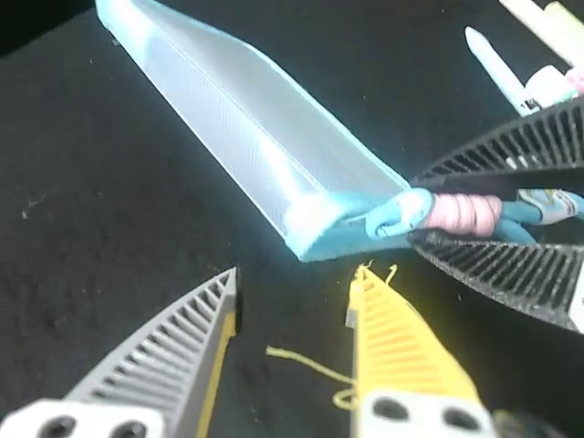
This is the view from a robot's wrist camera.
Based on this photo, what's the distance between the spot at (36, 126) and the spot at (285, 36) in centimetres? A rough figure will do. Say it as you would aloud. Twenty-six centimetres.
nearer the camera? the spot at (285, 36) or the spot at (555, 98) The spot at (555, 98).
Find the distance between the spot at (83, 359) and the camera. I need it in centimetres. A rough figure will do. Say it as you would aloud. Twenty-nine centimetres.
Please tell me the depth of the spot at (295, 77) as seen from the camera. I need it in centimetres. A rough figure will do. Say it as you would aloud. Thirty-five centimetres.
Say the depth of the spot at (36, 126). I need it in centimetres. A rough figure will do. Say it as you would aloud. Forty-one centimetres.
In this image, is the spot at (521, 230) over 30 centimetres away from the camera? Nope.
Please report the distance between the lens and the spot at (519, 285). I need it in centimetres. A rough figure will do. Say it as you would aloud. Thirteen centimetres.
